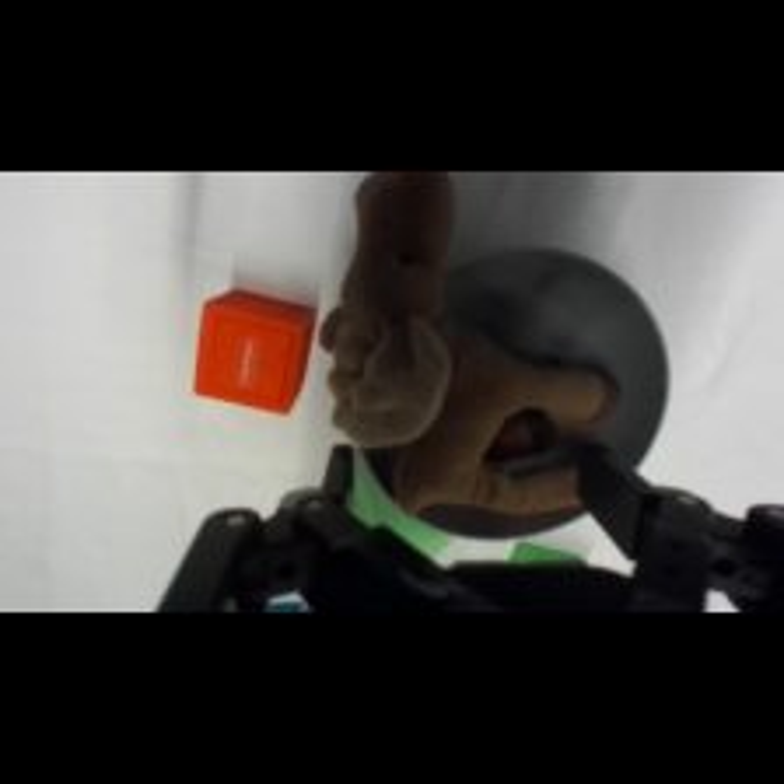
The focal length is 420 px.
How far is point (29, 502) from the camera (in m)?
0.32
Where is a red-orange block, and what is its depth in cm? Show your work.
Position in the image: (253, 351)
Edges: (199, 337), (305, 362)
Size in the image = √((305 − 199)² + (362 − 337)²) = 109 px
Physical size ≈ 5.8 cm
Distance = focal length × physical size ÷ size in the image = 420 × 5.8 ÷ 109 = 22.3 cm
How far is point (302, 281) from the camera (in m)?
0.27
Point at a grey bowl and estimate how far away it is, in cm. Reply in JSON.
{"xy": [635, 351], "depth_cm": 23.8}
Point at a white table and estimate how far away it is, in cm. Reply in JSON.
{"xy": [106, 281], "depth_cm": 26.7}
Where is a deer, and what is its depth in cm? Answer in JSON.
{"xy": [411, 358], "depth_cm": 17.4}
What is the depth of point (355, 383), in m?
0.19
